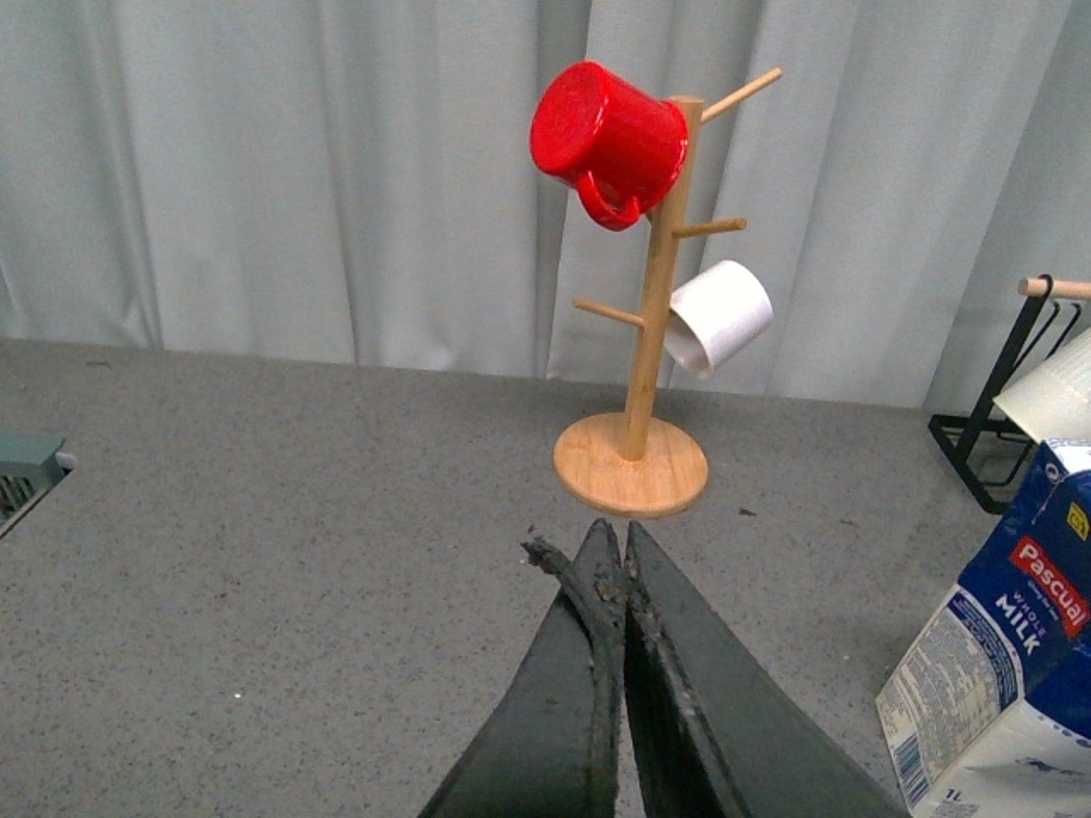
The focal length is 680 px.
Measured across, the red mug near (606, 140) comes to 0.09 metres.
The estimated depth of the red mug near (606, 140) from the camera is 0.38 metres.
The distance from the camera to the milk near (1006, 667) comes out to 0.31 metres.
